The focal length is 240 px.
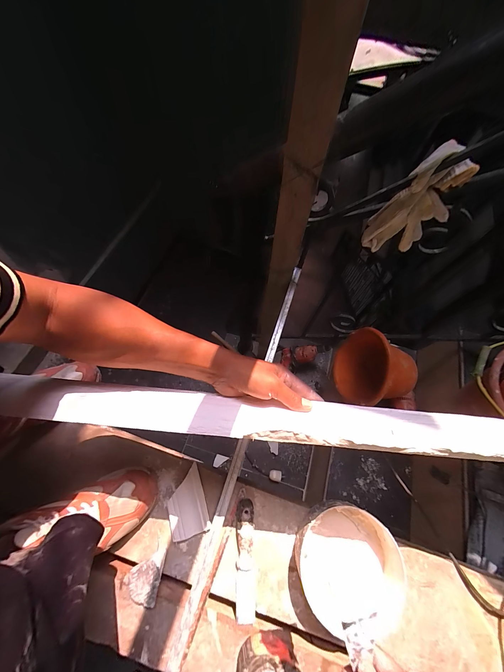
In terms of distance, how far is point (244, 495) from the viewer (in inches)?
19.43

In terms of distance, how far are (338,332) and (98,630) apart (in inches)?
36.37

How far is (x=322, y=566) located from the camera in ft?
1.451

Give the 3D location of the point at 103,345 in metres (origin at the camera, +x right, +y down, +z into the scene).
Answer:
(-0.185, 0.011, 0.302)

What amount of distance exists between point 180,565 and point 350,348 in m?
0.733

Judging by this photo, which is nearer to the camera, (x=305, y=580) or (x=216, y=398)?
(x=216, y=398)

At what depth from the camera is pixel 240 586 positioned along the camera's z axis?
440 mm

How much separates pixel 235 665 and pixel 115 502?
340mm

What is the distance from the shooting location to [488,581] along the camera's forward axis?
47.3 cm

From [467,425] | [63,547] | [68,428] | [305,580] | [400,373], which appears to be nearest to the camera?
[63,547]

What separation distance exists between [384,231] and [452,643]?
29.40 inches

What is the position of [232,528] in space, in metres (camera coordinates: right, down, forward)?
(-0.039, 0.379, 0.476)

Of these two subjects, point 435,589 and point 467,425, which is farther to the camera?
point 435,589

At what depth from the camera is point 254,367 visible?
33.5 centimetres

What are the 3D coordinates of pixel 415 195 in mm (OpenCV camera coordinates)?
(266, -228, 392)

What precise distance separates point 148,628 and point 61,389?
446mm

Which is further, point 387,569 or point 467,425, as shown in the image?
point 387,569

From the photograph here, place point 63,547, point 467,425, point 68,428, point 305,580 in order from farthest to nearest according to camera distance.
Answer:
point 68,428, point 305,580, point 467,425, point 63,547

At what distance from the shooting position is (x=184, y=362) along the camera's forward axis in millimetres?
334

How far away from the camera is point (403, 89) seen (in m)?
0.324

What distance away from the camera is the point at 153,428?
1.049 ft

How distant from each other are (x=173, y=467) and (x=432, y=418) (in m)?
0.480

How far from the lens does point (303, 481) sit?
937mm
